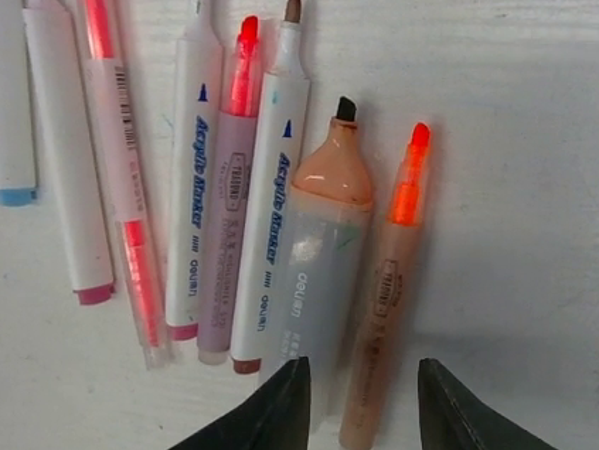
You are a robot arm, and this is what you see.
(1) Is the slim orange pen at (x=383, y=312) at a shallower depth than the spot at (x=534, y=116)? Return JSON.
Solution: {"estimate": false}
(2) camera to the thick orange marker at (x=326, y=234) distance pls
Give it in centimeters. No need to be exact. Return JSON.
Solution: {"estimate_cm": 15}
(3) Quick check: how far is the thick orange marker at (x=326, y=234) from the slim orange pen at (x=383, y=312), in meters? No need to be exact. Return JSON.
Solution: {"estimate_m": 0.03}
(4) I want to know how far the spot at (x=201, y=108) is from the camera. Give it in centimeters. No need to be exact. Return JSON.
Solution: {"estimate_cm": 16}
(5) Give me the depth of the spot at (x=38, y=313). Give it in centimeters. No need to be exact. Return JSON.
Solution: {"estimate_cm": 22}
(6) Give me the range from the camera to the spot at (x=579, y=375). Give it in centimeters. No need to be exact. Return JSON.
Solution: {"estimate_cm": 14}
